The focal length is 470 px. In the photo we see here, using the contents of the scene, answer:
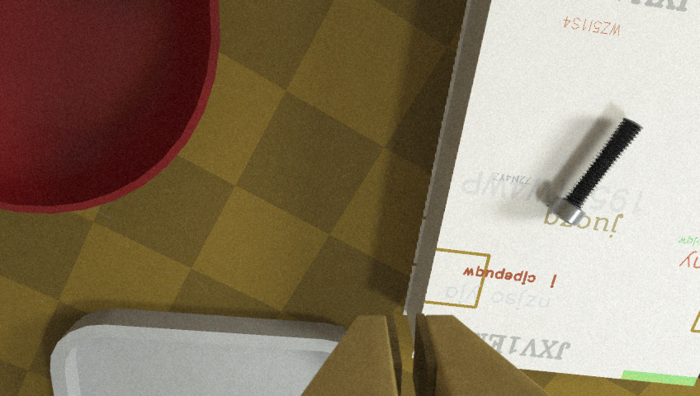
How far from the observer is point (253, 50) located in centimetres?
19.7

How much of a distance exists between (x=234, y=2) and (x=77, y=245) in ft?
0.449

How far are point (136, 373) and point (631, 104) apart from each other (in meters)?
0.262

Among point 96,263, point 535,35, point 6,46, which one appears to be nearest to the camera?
point 535,35

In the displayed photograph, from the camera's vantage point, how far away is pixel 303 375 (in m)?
0.252

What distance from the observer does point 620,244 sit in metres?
0.193

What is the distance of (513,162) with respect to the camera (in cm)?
18.0

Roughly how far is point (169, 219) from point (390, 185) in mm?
106

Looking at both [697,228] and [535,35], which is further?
[697,228]

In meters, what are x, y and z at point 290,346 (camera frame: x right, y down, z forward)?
(-0.030, 0.074, 0.233)

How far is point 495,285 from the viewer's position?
199 millimetres

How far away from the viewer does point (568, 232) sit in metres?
0.191

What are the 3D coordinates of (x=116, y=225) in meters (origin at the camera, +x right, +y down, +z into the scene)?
(-0.111, 0.013, 0.223)

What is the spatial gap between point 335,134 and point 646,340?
0.167 m

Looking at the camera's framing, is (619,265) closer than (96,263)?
Yes

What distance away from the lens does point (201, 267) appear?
9.12 inches

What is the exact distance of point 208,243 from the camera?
227mm
